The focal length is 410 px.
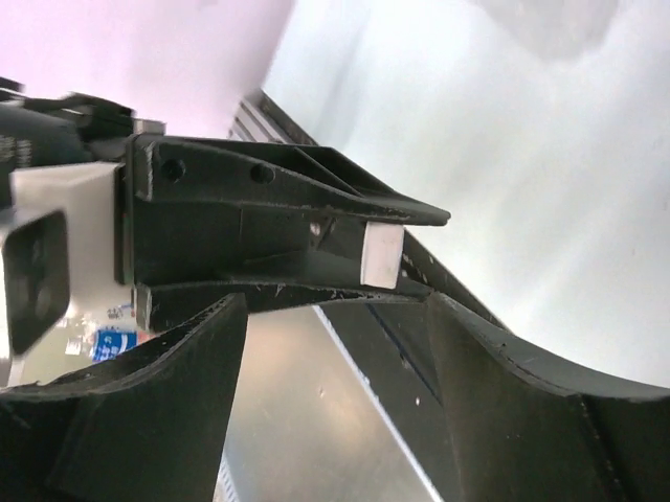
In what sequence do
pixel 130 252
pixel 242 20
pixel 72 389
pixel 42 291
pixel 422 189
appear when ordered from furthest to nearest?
pixel 242 20 > pixel 422 189 > pixel 130 252 > pixel 42 291 > pixel 72 389

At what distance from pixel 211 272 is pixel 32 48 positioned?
661mm

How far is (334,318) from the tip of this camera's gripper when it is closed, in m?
0.35

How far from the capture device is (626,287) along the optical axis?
0.27 meters

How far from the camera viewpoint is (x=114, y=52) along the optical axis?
648 mm

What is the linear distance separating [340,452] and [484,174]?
1.101ft

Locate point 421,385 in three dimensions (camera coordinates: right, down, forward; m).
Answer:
(0.077, 0.124, 0.384)

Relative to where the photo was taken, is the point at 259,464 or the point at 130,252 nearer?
the point at 130,252

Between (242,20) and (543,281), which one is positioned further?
(242,20)

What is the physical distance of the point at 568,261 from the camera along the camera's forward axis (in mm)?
300

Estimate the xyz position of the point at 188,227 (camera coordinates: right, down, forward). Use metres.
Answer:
(-0.064, -0.011, 0.174)

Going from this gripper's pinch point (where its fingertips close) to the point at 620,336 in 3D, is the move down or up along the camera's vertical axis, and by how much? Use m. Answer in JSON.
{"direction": "down", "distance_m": 0.038}

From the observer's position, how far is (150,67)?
68.2 centimetres

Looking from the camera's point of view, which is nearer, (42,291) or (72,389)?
(72,389)

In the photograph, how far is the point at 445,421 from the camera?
358mm

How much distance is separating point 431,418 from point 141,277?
0.30m

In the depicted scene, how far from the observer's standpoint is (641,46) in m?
0.28

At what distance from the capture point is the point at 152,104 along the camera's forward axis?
2.357 ft

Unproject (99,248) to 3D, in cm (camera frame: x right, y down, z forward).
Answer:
(-9.2, -0.2, 15.6)

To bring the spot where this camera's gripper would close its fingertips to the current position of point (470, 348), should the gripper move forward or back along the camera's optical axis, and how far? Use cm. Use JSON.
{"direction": "back", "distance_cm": 4.8}

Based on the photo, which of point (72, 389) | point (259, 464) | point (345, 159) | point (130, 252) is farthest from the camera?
point (259, 464)

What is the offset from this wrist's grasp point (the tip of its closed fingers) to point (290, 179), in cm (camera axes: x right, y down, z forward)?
(-1.8, -4.7, 1.5)

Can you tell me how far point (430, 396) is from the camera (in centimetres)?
37.4

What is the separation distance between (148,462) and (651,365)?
29.5cm

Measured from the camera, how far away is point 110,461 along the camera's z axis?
0.06m

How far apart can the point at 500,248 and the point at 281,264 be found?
221 mm

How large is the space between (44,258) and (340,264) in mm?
121
